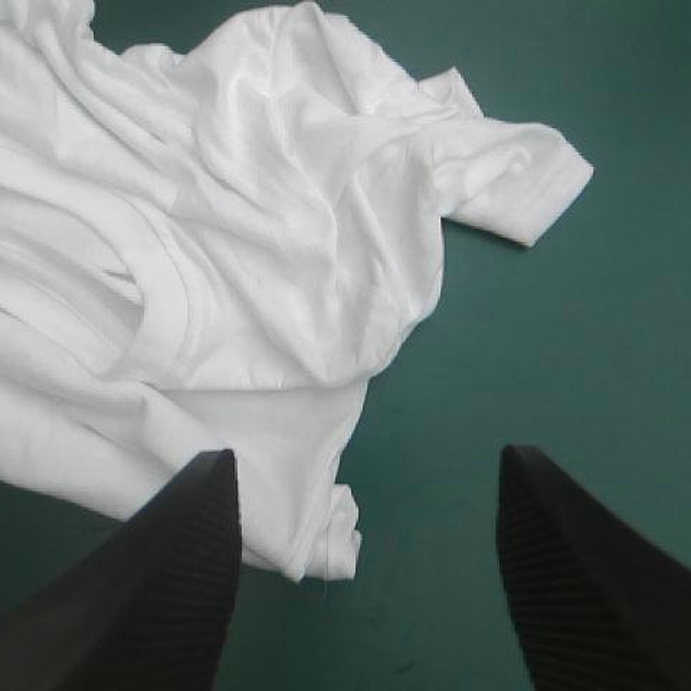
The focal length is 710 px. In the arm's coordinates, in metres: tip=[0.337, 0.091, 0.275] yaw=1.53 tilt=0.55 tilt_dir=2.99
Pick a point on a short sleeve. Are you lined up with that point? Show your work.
Short sleeve: pixel (514, 179)
Going straight down, the gripper lands at: (326, 467)
Gap right in the image ≈ 0.085 m
Gap up in the image ≈ 0.134 m
Image right, in the arm's axes = (cos(yaw), sin(yaw)) = (cos(1.53), sin(1.53)) = (0.041, 0.999)
Image up, in the arm's axes = (-sin(yaw), cos(yaw)) = (-0.999, 0.041)
Move = gap right · image right + gap up · image up = 0.085 · (0.041, 0.999) + 0.134 · (-0.999, 0.041) = (-0.130, 0.090) m
Target = tip + move = (0.337, 0.091) + (-0.130, 0.090) = (0.207, 0.181) m
Distance to move = √((-0.130)² + 0.090²) = 0.158 m
Lined up (within 0.02 m)? 0.158 ≥ 0.02, so no
